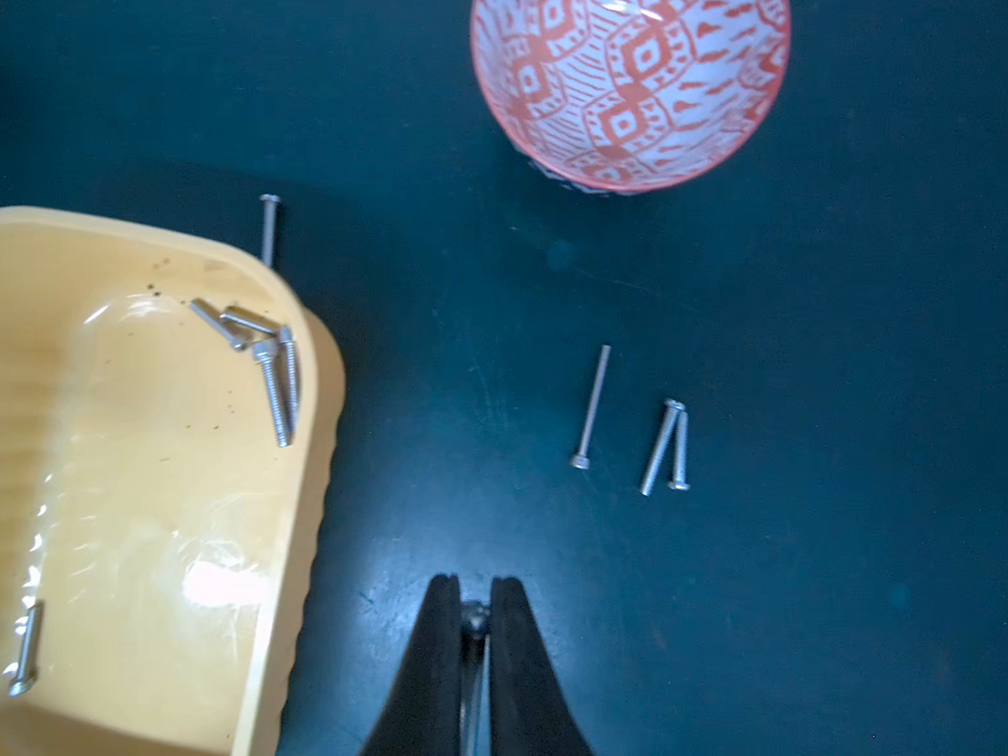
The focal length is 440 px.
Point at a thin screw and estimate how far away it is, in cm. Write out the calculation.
Position in the image: (676, 408)
Endpoints: (640, 490), (677, 401)
Size in pixels = √((677 - 640)² + (490 - 401)²) = 96 px
Physical size ≈ 4.3 cm
Depth = focal length · physical size / size in pixels = 440 · 4.3 / 96 = 19.7 cm
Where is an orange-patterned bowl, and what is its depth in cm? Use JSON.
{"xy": [629, 67], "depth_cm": 20.9}
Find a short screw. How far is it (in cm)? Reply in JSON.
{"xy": [676, 484], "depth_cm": 20.6}
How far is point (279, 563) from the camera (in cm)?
15.1
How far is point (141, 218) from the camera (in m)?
0.230
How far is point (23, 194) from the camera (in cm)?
23.5
